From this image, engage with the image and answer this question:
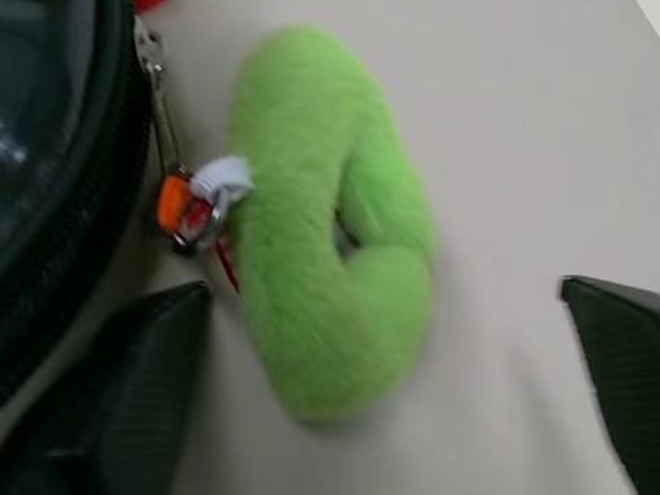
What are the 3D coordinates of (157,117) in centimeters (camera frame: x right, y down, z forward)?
(-3.4, -2.5, 10.8)

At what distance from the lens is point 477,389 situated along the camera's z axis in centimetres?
12.0

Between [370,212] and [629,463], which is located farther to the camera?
[370,212]

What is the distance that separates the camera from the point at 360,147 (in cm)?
11.4

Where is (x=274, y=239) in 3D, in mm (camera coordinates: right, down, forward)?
(-9, -1, 95)

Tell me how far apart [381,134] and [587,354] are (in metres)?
0.059

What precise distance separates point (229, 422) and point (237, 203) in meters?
0.038

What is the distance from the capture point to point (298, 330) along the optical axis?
9.1cm

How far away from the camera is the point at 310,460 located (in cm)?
10.1

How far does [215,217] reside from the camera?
3.76 inches

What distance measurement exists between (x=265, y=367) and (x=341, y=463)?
0.025m

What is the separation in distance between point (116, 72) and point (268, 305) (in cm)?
4.5

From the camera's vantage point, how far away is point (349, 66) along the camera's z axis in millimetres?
113

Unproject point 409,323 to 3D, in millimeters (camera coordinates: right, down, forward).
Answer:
(15, 15, 107)

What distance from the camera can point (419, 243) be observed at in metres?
0.118

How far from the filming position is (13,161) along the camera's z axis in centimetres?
7.7

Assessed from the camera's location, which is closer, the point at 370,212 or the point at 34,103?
the point at 34,103

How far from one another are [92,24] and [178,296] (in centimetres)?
4.7

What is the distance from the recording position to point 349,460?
10.4 centimetres

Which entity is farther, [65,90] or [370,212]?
[370,212]
